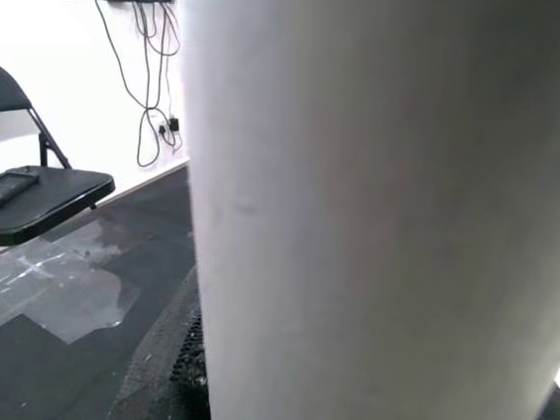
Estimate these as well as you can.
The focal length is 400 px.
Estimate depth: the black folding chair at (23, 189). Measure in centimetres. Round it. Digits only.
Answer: 91
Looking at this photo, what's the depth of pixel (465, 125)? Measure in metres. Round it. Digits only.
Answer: 0.05
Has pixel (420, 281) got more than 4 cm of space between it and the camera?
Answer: Yes.
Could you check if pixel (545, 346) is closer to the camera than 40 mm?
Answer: No.
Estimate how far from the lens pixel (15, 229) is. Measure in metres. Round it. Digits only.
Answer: 0.85
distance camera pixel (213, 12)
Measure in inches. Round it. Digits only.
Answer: 2
